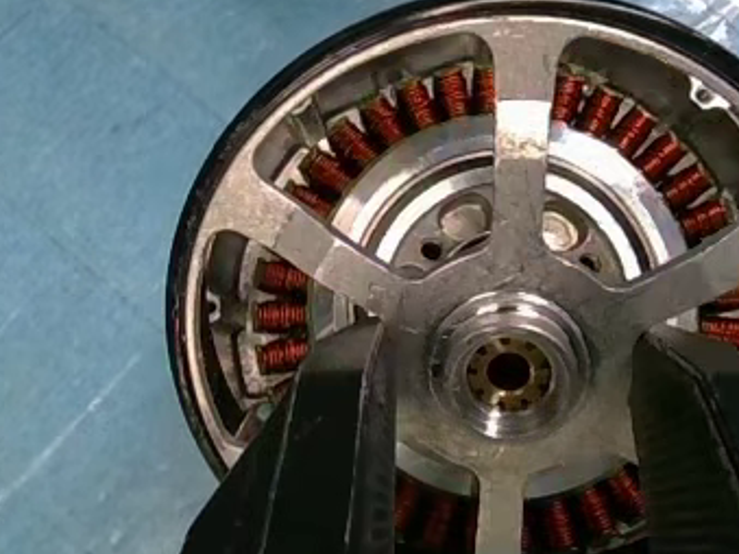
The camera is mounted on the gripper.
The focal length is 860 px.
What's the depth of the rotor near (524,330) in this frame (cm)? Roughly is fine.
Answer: 9 centimetres
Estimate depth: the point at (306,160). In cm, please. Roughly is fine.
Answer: 11 centimetres
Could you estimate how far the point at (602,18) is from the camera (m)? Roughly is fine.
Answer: 0.10 metres
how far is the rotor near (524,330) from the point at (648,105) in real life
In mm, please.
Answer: 36 millimetres
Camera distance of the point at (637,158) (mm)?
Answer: 111 millimetres
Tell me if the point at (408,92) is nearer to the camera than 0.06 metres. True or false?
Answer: false
